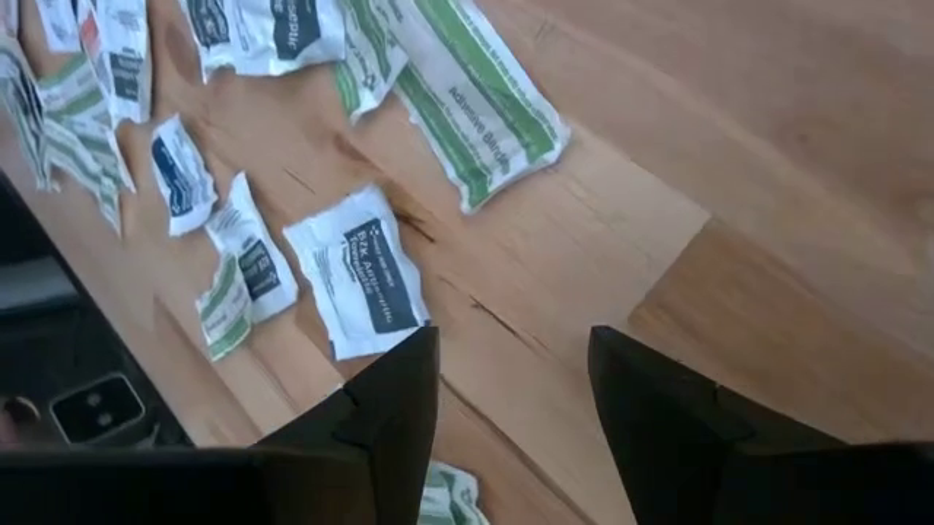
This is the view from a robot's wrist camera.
If the photo were cut along a vertical line running between the green-white strip packet located at 498,133 and the white packet located at 183,177, which piece would hold the white packet located at 183,177, the right or left one? Answer: left
Compared with the left side of the image, does the right side show less or more of the white packet located at 183,177? Answer: less
Which direction should the white packet located at 183,177 be pushed, away from the camera or toward the camera, so it ends up the same distance from the lens as the green-white strip packet located at 498,133? Answer: toward the camera
